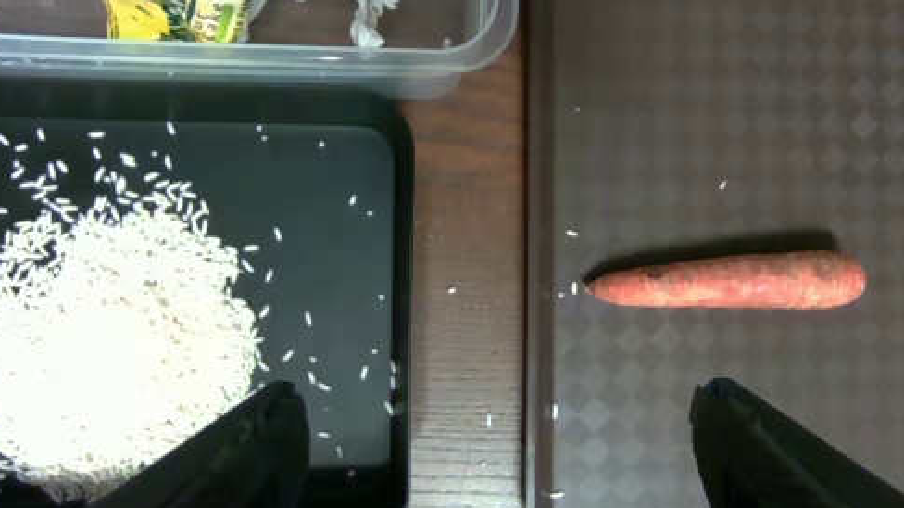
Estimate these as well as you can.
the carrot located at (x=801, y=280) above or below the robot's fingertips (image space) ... above
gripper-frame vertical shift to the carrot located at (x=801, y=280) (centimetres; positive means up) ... -8.1
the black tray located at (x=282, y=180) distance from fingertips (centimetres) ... 20.6
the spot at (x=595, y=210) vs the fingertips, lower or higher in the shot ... higher
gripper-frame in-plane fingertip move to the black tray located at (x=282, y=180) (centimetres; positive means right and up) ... (-9.6, -4.0)
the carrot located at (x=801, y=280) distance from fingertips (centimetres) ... 22.6
